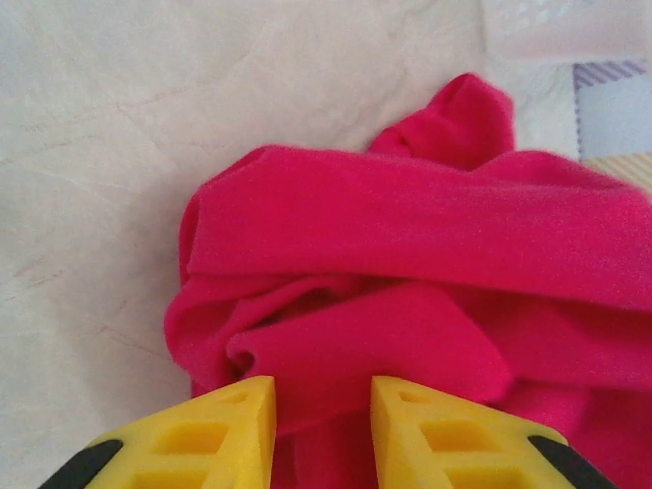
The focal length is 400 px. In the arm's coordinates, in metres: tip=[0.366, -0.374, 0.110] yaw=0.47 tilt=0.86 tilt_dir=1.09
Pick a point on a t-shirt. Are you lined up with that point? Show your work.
T-shirt: at (406, 264)
Spot straight below the gripper: (323, 397)
Error right in the image ≈ 0.017 m
Error up in the image ≈ 0.031 m
Image right, in the arm's axes = (cos(yaw), sin(yaw)) = (cos(0.47), sin(0.47)) = (0.892, 0.453)
Image up, in the arm's axes = (-sin(yaw), cos(yaw)) = (-0.453, 0.892)
Move = error right × image right + error up × image up = 0.017 × (0.892, 0.453) + 0.031 × (-0.453, 0.892) = (0.001, 0.035) m
Target = tip + move = (0.366, -0.374) + (0.001, 0.035) = (0.367, -0.339) m
Length of the move = √(0.001² + 0.035²) = 0.035 m
Lined up (within 0.02 m)? 0.035 ≥ 0.02, so no
